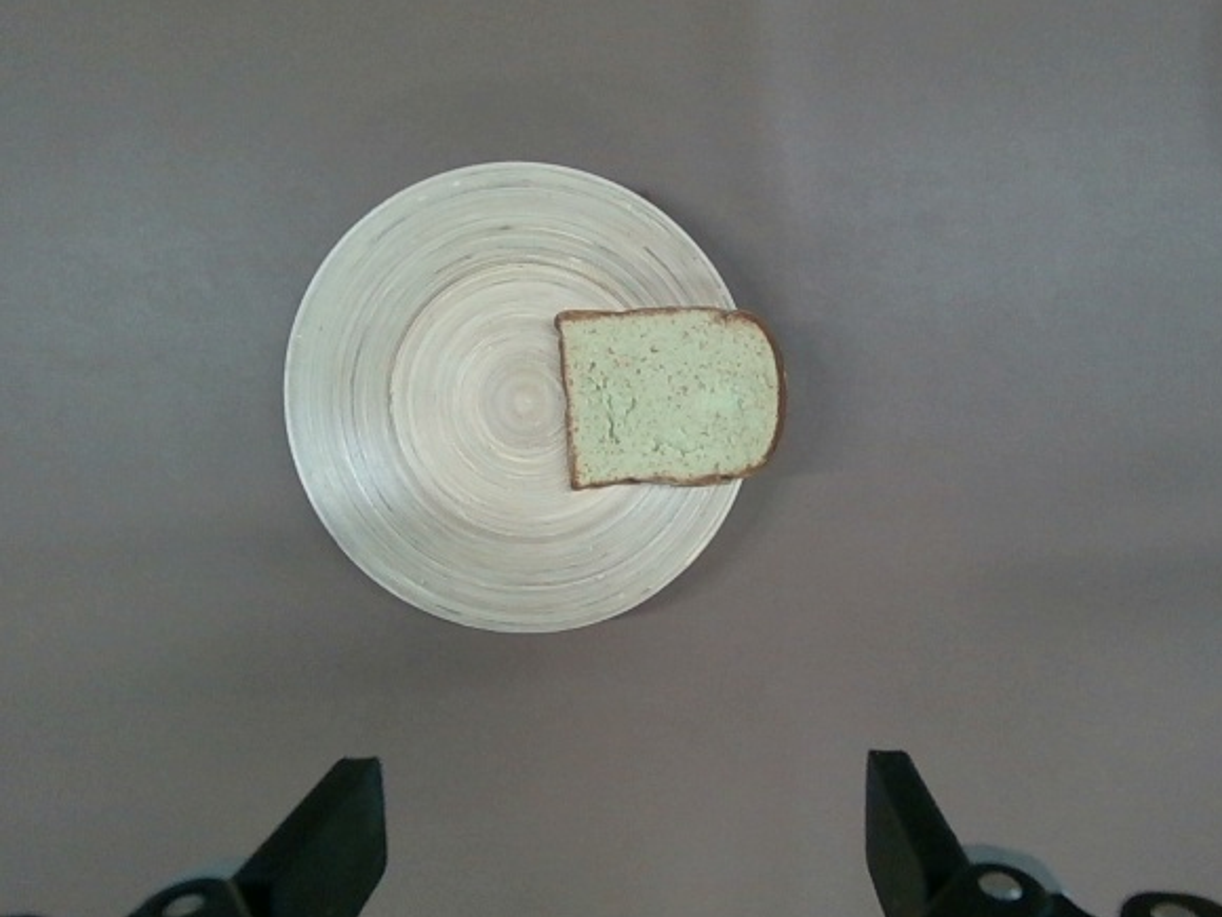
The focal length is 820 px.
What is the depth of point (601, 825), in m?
0.595
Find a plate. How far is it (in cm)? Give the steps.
Position in the image: (424, 365)
Edges: (502, 165), (518, 631)
Size in the image = sqrt((518 - 502)^2 + (631 - 165)^2) = 466 px
Real size: about 30.0 cm
Distance = focal length * real size / size in the image = 820 * 30.0 / 466 = 52.8 cm
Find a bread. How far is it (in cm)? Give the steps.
Position in the image: (677, 388)
Edges: (568, 399), (785, 392)
Size in the image = sqrt((785 - 568)^2 + (399 - 392)^2) = 217 px
Real size: about 14.2 cm
Distance = focal length * real size / size in the image = 820 * 14.2 / 217 = 53.7 cm
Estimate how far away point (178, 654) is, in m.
0.581
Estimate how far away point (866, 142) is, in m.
0.535
